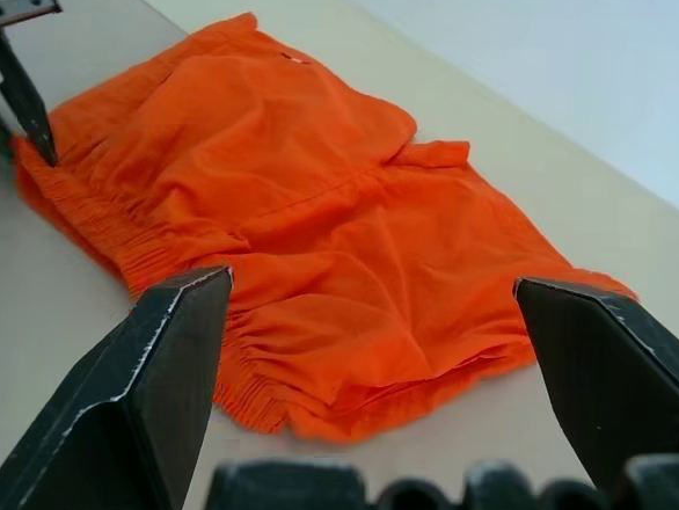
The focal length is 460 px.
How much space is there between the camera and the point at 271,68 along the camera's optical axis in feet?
1.34

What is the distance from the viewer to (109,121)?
33.4 centimetres

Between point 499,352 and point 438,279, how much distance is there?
6.5cm

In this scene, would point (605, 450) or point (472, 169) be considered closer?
point (605, 450)

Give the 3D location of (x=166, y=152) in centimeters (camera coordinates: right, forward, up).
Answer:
(-12.1, 31.9, 7.2)

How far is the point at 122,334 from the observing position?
0.07 metres

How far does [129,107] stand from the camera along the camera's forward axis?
0.35 meters

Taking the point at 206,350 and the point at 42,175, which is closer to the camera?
the point at 206,350

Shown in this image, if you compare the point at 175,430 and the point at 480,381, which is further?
the point at 480,381

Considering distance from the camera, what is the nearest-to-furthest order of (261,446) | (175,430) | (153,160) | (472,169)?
(175,430) < (261,446) < (153,160) < (472,169)

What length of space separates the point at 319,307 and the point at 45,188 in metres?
0.18

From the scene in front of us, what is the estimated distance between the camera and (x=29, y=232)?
27.8 cm

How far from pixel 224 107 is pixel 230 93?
0.061ft

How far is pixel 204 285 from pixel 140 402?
2.9 centimetres

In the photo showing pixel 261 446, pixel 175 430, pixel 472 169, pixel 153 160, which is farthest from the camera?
pixel 472 169

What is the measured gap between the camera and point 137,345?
0.06 meters

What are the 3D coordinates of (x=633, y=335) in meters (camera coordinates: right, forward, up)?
(0.043, 0.065, -0.012)

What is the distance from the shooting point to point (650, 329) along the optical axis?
0.07 meters

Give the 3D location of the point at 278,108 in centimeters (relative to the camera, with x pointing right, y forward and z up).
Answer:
(-4.9, 37.2, 12.0)

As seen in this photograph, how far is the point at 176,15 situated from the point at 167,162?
255 mm

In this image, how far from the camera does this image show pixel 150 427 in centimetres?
6.0

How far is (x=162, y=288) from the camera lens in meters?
0.08

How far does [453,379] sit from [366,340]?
6.1cm
